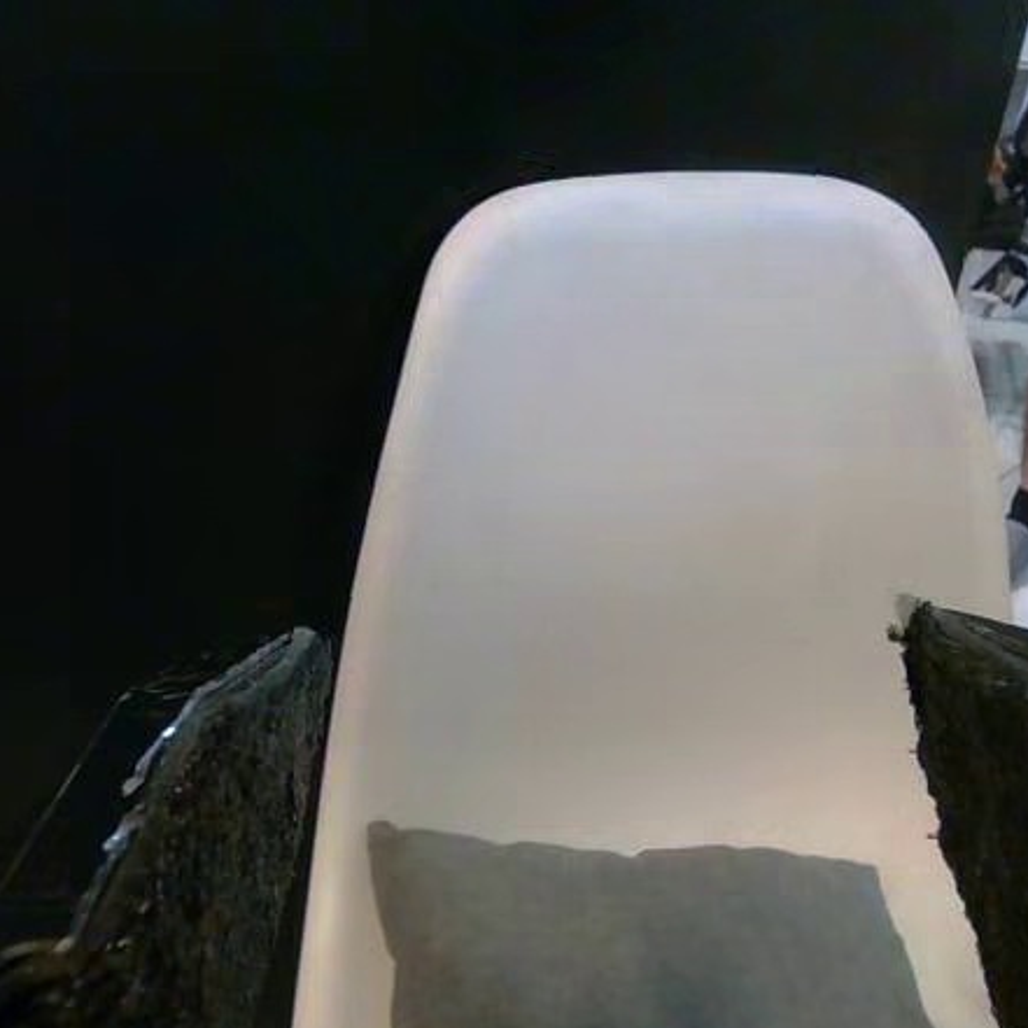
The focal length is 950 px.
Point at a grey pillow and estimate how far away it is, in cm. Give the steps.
Location: (707, 980)
Opposite edges: (397, 970), (910, 970)
Size in the image = 910 - 397 = 513 px
Actual size ≈ 25.4 cm
Distance = focal length · actual size / size in the image = 950 · 25.4 / 513 = 47.0 cm
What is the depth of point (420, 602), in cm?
46.8
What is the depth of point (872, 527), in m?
0.494
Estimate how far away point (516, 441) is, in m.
0.452
